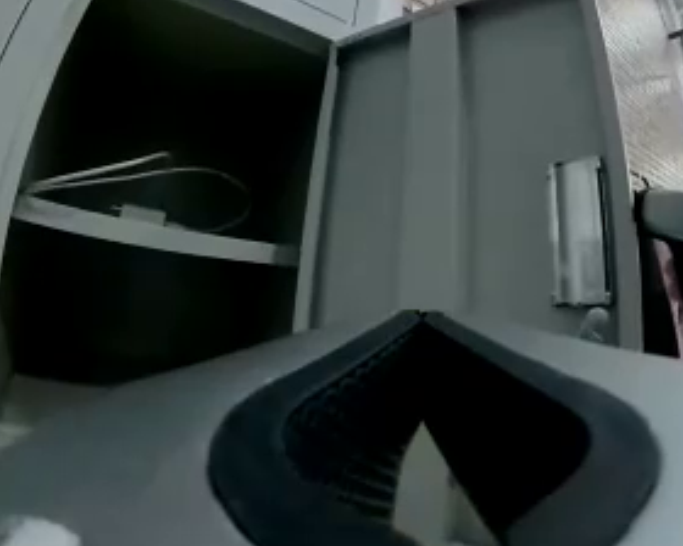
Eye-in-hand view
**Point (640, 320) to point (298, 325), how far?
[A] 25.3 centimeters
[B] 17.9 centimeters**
[A]

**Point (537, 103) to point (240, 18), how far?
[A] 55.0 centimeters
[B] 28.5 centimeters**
[B]

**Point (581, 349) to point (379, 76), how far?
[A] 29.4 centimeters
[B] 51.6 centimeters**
[A]

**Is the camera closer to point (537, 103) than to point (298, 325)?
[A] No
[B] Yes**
[B]

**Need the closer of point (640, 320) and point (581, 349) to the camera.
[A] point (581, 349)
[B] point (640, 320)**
[A]

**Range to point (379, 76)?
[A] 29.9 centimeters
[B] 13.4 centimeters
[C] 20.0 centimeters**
[A]

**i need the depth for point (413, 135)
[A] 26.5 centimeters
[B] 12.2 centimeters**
[A]

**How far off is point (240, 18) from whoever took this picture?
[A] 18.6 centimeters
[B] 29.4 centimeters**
[B]

